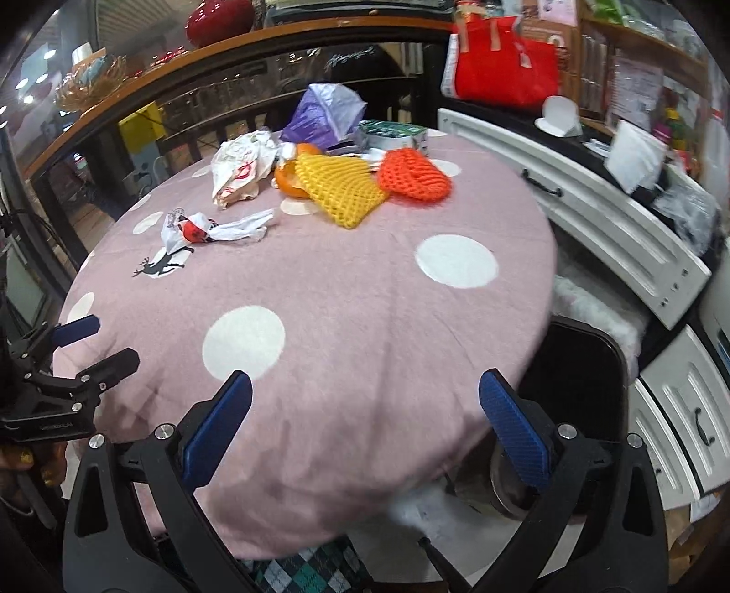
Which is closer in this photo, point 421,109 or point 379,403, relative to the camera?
point 379,403

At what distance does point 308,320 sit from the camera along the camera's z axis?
0.656ft

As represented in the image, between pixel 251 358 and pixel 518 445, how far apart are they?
0.17 meters

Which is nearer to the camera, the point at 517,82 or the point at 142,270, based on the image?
the point at 142,270

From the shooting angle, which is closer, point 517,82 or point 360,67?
point 517,82

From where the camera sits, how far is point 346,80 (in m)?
1.06

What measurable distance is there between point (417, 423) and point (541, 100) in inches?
29.41

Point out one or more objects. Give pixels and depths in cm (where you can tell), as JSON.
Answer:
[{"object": "green packet", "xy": [392, 130], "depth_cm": 36.1}, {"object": "red bag", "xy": [507, 68]}, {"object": "dark trash bin", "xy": [580, 388], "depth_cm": 38.4}]

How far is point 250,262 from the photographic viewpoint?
0.25 m

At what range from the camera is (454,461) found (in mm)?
135

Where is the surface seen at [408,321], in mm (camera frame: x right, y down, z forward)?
(29, 18, 192)

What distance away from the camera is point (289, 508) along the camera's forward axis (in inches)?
4.47

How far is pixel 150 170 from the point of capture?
0.83 meters

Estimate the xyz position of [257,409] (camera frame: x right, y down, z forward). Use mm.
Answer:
(-68, 71, 155)

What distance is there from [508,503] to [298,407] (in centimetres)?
25.5

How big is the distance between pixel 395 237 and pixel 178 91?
142.4 cm

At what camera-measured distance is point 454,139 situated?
45.4 centimetres

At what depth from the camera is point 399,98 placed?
1.17 meters
